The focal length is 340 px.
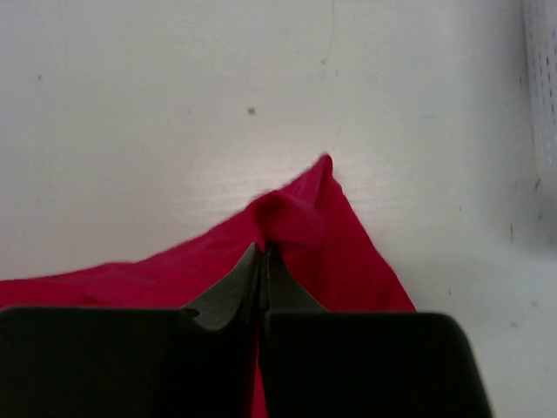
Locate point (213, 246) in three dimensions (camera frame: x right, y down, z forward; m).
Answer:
(-0.053, 0.027, 0.278)

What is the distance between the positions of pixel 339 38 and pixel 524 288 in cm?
24.7

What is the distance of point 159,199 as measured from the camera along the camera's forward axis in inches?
11.69

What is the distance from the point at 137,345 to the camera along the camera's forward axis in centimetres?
3.2

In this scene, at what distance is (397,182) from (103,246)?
259 millimetres

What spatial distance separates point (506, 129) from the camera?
0.264 meters

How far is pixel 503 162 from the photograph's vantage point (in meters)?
0.263

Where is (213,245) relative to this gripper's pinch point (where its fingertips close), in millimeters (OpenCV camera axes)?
(-47, 9, 128)

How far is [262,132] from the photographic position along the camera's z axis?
289mm

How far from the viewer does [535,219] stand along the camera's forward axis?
258 millimetres

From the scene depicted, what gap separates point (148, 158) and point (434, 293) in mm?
265

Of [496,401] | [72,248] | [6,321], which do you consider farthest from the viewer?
[72,248]

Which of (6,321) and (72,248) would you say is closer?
(6,321)

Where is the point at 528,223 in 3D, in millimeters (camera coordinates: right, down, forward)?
(192, 7, 259)

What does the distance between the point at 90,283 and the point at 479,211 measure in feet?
1.061

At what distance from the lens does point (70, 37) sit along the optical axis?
1.038ft

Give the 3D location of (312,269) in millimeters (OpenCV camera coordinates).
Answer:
(26, 43, 265)

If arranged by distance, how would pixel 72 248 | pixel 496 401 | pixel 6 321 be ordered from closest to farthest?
pixel 6 321 < pixel 496 401 < pixel 72 248

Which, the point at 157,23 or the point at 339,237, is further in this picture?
the point at 157,23

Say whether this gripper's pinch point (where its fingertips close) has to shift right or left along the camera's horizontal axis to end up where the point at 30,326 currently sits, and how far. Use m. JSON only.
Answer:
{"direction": "left", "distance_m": 0.018}

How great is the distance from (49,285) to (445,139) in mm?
354

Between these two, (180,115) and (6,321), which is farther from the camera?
(180,115)

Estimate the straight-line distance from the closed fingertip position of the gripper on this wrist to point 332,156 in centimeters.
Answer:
15.4

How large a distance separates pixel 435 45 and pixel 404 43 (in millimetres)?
25

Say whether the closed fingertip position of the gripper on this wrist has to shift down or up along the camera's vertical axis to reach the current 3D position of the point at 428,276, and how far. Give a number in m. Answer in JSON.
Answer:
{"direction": "down", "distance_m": 0.032}

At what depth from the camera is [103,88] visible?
1.015ft

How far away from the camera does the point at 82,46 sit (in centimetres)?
31.4
